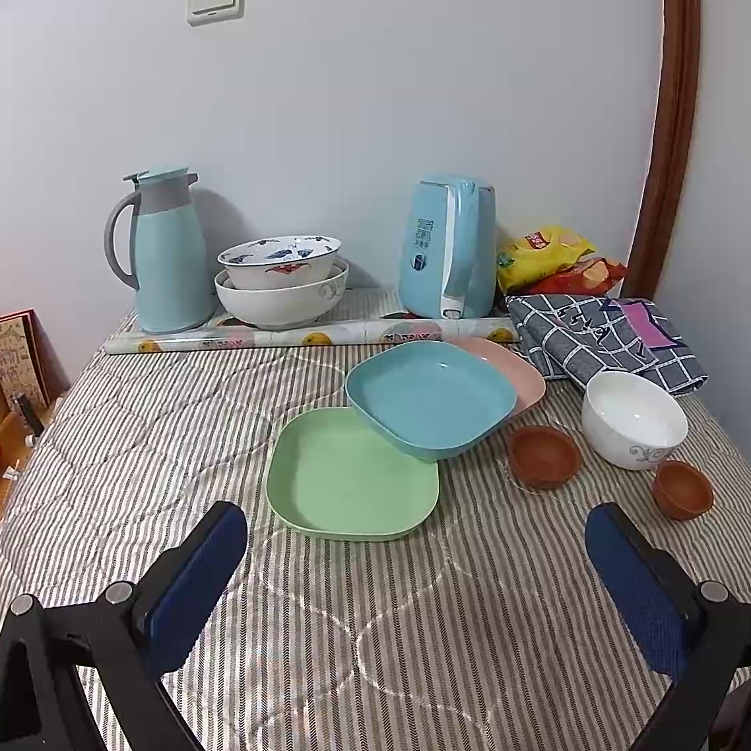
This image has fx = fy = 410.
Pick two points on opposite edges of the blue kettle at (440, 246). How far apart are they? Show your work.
Real size ≈ 13.3 cm
Edge pixels: (403, 244), (495, 250)
Apparent size = sqrt((495 - 403)^2 + (250 - 244)^2) = 92 px
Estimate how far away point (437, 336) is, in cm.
53.6
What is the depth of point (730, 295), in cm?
52.8
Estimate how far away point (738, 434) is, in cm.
52.9
